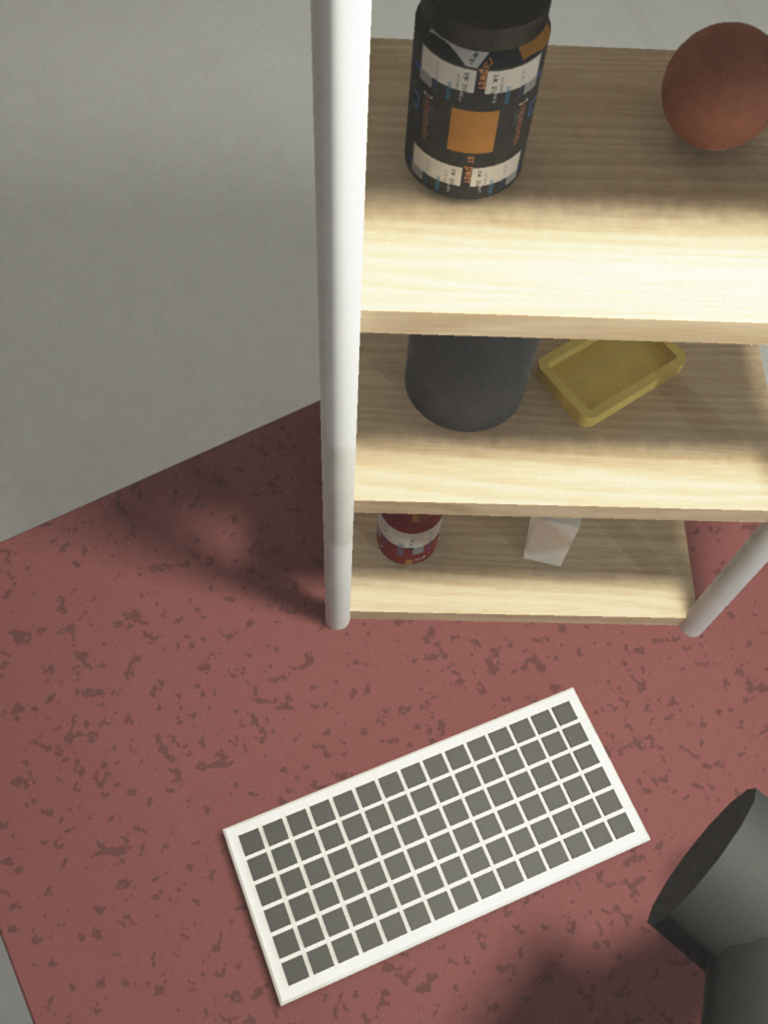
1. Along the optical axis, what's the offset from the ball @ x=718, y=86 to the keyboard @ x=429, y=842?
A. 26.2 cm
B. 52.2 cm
A. 26.2 cm
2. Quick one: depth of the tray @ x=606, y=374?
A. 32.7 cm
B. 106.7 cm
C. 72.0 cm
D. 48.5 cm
C. 72.0 cm
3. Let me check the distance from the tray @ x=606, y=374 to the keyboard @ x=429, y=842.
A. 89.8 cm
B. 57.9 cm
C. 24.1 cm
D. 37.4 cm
D. 37.4 cm
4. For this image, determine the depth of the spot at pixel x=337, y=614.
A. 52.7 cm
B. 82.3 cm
B. 82.3 cm
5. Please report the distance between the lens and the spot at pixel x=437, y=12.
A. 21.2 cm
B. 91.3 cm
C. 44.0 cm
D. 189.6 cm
C. 44.0 cm
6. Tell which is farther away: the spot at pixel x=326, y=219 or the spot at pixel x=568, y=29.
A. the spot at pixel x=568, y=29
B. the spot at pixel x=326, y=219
A. the spot at pixel x=568, y=29
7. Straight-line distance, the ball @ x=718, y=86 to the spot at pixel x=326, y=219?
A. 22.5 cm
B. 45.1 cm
A. 22.5 cm
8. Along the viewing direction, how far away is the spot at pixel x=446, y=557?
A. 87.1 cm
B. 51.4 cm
A. 87.1 cm
